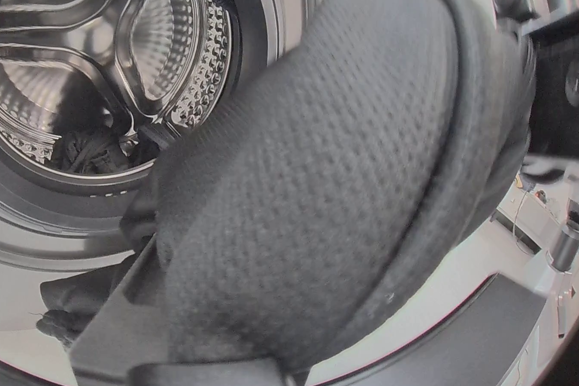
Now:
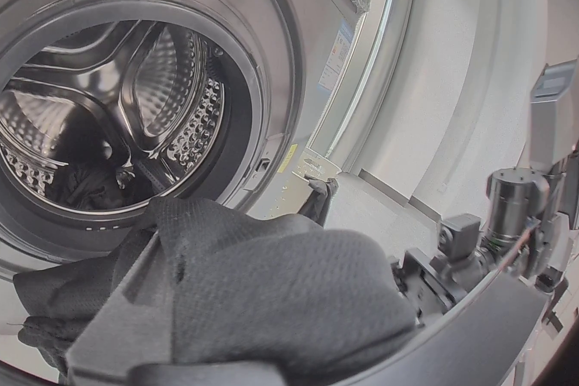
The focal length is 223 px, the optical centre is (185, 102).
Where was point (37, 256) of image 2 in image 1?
[33, 230]
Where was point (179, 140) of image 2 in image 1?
[183, 101]
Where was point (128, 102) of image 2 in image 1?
[126, 64]
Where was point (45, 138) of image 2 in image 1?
[42, 113]
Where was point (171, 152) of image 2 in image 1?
[176, 114]
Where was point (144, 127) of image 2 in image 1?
[145, 90]
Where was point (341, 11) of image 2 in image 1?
out of view
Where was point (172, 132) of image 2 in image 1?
[175, 93]
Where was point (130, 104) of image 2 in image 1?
[128, 66]
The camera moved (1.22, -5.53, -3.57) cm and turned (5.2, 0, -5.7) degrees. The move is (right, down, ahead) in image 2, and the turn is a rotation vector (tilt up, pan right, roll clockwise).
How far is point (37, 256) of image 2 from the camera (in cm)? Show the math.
Match in image 1: (33, 230)
Lens distortion: too large to triangulate
Estimated depth ~ 19.5 cm
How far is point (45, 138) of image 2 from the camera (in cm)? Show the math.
Match in image 1: (42, 113)
Lens distortion: too large to triangulate
Estimated depth ~ 43.6 cm
